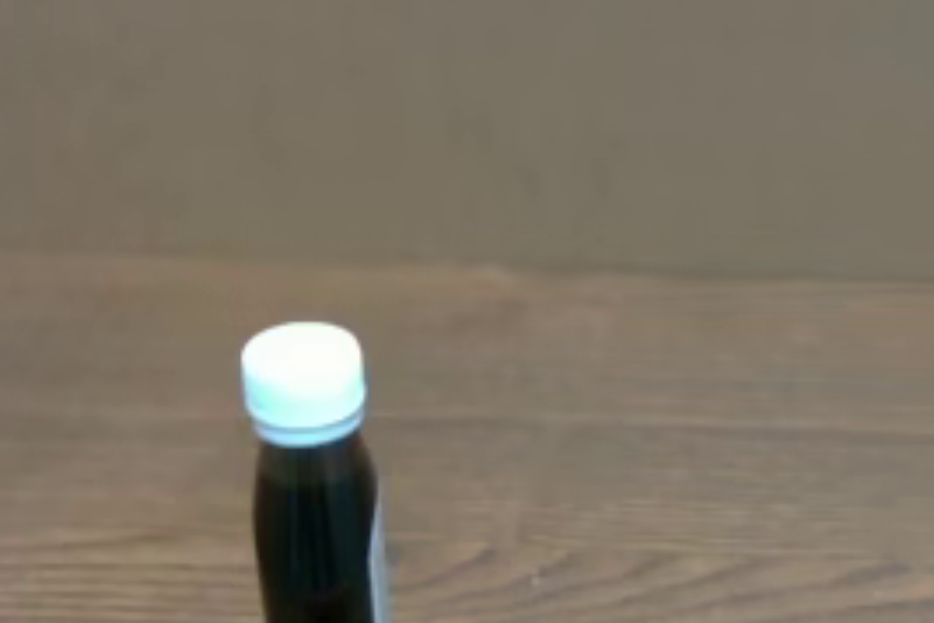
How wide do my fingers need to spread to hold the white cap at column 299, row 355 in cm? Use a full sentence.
In reality, the white cap at column 299, row 355 is 2.9 cm wide.
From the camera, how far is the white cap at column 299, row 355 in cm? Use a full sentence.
In this image, the depth of the white cap at column 299, row 355 is roughly 28.5 cm.
